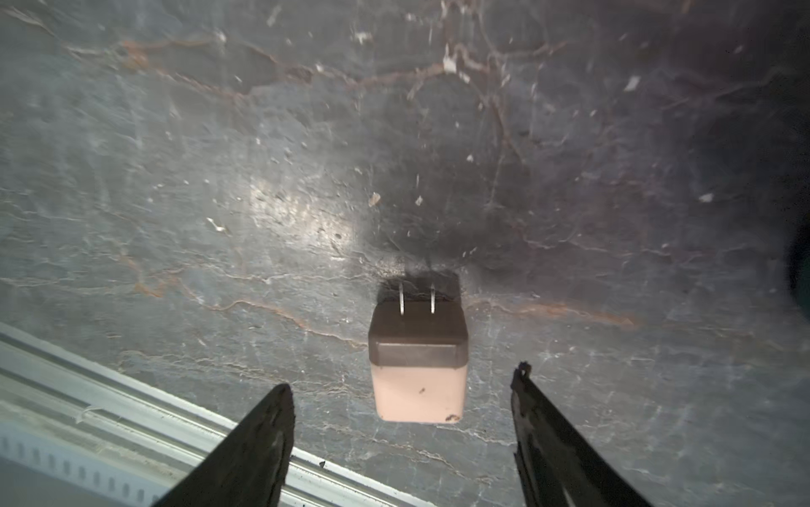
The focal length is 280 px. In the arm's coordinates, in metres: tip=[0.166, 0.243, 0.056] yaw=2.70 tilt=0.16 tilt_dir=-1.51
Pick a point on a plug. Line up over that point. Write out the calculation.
Plug: pixel (418, 374)
Spot straight below the gripper: (405, 361)
Error right in the picture ≈ 0.006 m
Error up in the picture ≈ -0.006 m
Picture right, in the arm's axes = (cos(yaw), sin(yaw)) = (cos(2.70), sin(2.70)) = (-0.904, 0.427)
Picture up, in the arm's axes = (-sin(yaw), cos(yaw)) = (-0.427, -0.904)
Move = error right · picture right + error up · picture up = 0.006 · (-0.904, 0.427) + (-0.006) · (-0.427, -0.904) = (-0.003, 0.008) m
Goal = tip + move = (0.166, 0.243) + (-0.003, 0.008) = (0.163, 0.251) m
Distance to move = √((-0.003)² + 0.008²) = 0.009 m
Lined up before moving (within 0.02 m)? 0.009 < 0.02, so yes
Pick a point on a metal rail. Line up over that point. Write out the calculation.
Metal rail: pixel (87, 416)
Spot straight below the gripper: (405, 361)
Error right in the picture ≈ -0.208 m
Error up in the picture ≈ -0.080 m
Picture right, in the arm's axes = (cos(yaw), sin(yaw)) = (cos(2.70), sin(2.70)) = (-0.904, 0.427)
Picture up, in the arm's axes = (-sin(yaw), cos(yaw)) = (-0.427, -0.904)
Move = error right · picture right + error up · picture up = -0.208 · (-0.904, 0.427) + (-0.080) · (-0.427, -0.904) = (0.222, -0.016) m
Goal = tip + move = (0.166, 0.243) + (0.222, -0.016) = (0.388, 0.227) m
Distance to move = √(0.222² + (-0.016)²) = 0.223 m
Lined up before moving (within 0.02 m)? 0.223 ≥ 0.02, so no
